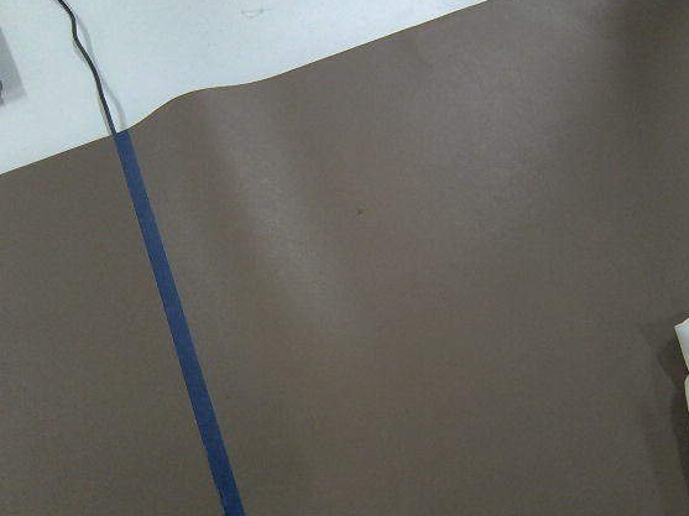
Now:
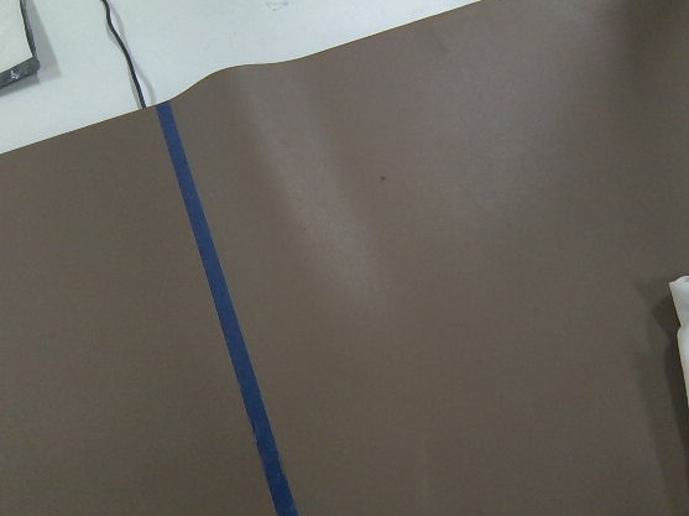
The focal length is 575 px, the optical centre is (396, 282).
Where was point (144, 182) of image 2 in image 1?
[101, 222]
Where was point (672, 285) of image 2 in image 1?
[678, 328]
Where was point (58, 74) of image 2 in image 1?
[23, 94]
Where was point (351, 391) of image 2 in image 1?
[327, 454]
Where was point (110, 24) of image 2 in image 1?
[77, 39]
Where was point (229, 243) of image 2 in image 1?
[193, 288]
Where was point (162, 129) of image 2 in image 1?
[121, 162]
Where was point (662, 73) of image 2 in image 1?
[665, 84]
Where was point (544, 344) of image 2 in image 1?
[538, 396]
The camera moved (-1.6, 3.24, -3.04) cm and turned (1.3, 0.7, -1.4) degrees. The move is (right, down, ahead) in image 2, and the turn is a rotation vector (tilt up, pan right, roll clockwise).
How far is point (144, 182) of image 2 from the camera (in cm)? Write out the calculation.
Same point in image 1: (101, 222)
Lens distortion: small
With the camera's turn undone = (101, 222) rotated by (-1.3, -0.7, 1.4) degrees = (94, 228)
Parallax in x = 94 − 144 = -50 px
Pixels from centre = 94 − 396 = -302 px
Depth = (focal length × move right − pixels from centre × move ahead) / parallax = (575 × (-1.6) − (-302) × (-3.04)) / (-50) = (-920 − 918.08) / (-50) = -1838.08 / (-50) = 36.8 cm
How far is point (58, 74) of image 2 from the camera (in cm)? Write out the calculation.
Same point in image 1: (23, 94)
Lens distortion: small
With the camera's turn undone = (23, 94) rotated by (-1.3, -0.7, 1.4) degrees = (20, 98)
Parallax in x = 20 − 58 = -38 px
Pixels from centre = 20 − 396 = -376 px
Depth = (focal length × move right − pixels from centre × move ahead) / parallax = (575 × (-1.6) − (-376) × (-3.04)) / (-38) = (-920 − 1143.04) / (-38) = -2063.04 / (-38) = 54.3 cm
